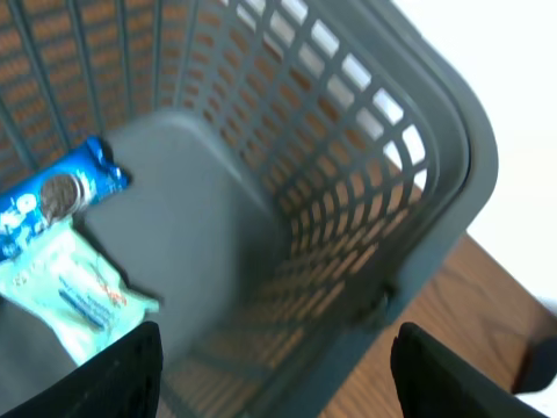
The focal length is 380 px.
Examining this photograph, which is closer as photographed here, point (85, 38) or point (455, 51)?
point (85, 38)

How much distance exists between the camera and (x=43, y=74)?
0.290m

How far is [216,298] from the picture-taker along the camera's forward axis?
392mm

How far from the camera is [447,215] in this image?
20.5 cm

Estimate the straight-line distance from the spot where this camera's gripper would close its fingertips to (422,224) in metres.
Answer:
0.142

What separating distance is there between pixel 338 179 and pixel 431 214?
5.48 inches

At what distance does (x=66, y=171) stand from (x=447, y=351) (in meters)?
0.375

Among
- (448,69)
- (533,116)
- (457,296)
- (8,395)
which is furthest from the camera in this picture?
(457,296)

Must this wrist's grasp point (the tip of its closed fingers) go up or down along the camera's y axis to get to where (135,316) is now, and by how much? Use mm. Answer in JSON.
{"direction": "down", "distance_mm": 62}

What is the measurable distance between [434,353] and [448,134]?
200mm

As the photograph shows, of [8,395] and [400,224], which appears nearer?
[400,224]

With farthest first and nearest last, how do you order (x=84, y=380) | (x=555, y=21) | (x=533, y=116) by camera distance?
(x=533, y=116)
(x=555, y=21)
(x=84, y=380)

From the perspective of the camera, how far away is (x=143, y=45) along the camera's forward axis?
0.345m

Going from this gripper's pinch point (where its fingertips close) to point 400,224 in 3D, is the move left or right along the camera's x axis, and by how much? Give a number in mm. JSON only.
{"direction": "right", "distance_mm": 76}

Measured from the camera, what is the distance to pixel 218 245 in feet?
1.352

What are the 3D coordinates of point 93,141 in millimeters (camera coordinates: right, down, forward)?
(-192, -70, 387)

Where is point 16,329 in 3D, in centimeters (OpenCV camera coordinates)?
(-22.9, 10.5, 32.4)

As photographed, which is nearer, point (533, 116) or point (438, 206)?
point (438, 206)

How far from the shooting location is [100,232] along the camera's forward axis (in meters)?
0.375

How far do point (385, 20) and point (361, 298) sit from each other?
18.7cm

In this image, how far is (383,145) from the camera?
28.8 centimetres

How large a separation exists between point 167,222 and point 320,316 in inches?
10.10

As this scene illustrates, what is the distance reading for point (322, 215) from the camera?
37.5 cm

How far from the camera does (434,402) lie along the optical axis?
7.2cm

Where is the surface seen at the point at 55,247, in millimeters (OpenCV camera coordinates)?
(-198, 34, 330)

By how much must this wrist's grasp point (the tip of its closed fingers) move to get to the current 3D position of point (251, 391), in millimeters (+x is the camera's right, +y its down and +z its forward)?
(-11, 51, 78)

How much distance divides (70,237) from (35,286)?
0.050m
